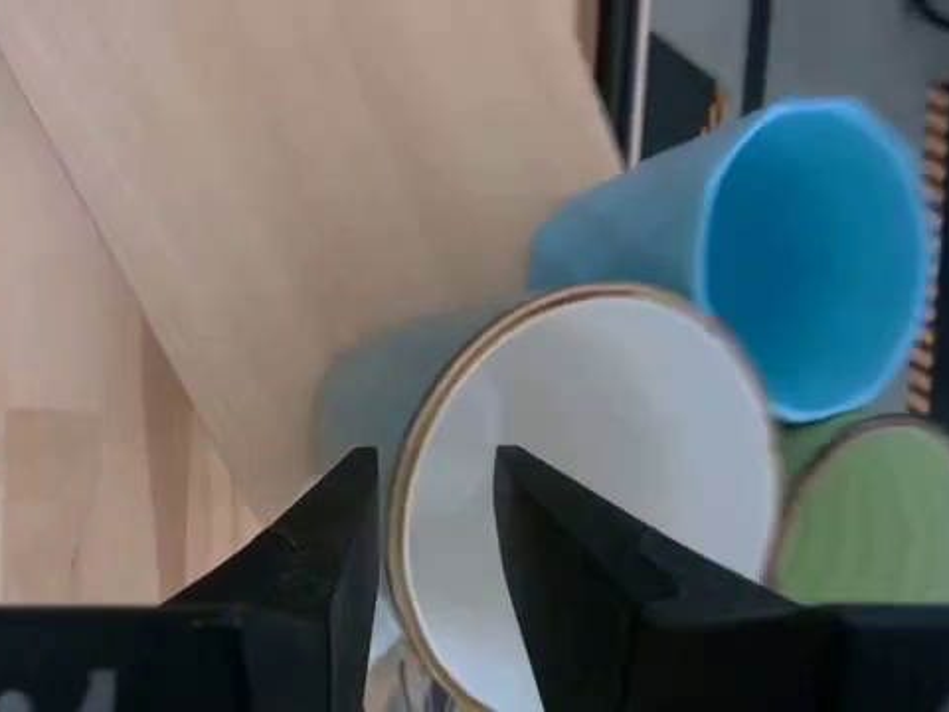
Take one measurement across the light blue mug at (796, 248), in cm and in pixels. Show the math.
True size ~ 10.3 cm
Endpoints: (635, 168), (924, 312)
Size in the image = sqrt((924 - 635)**2 + (312 - 168)**2) = 323 px
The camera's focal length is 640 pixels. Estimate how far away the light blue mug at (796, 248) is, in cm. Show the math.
Depth = focal length * true size / size in the image = 640 * 10.3 / 323 = 20.4 cm
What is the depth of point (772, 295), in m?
0.222
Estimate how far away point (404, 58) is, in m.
0.235
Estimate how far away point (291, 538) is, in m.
0.071
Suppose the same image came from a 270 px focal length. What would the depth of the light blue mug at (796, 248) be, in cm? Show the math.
Depth = focal length * true size / size in the image = 270 * 10.3 / 323 = 8.6 cm
